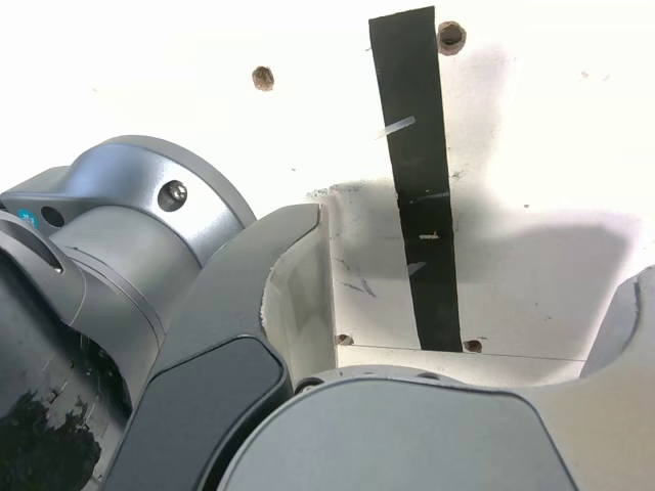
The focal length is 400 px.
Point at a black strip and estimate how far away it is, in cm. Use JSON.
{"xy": [403, 38], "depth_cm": 12.4}
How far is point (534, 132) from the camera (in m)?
0.129
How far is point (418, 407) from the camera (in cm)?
5.6
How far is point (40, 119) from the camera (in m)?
0.185
